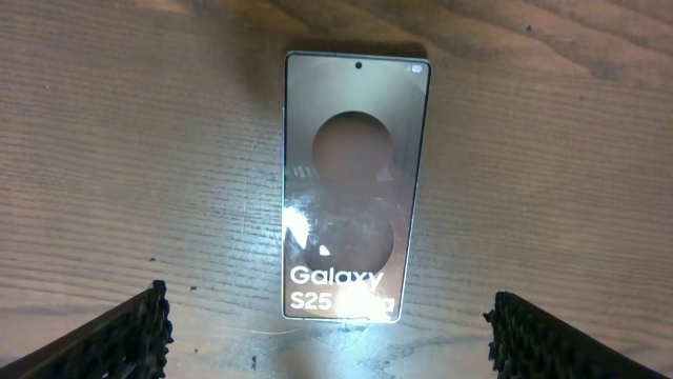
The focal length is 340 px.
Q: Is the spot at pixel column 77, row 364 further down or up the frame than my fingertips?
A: down
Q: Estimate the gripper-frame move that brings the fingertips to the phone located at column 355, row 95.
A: right: 0.9 centimetres; up: 3.7 centimetres; forward: 11.4 centimetres
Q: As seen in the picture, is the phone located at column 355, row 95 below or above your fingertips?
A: above
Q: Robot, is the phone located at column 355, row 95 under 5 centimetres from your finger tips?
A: no
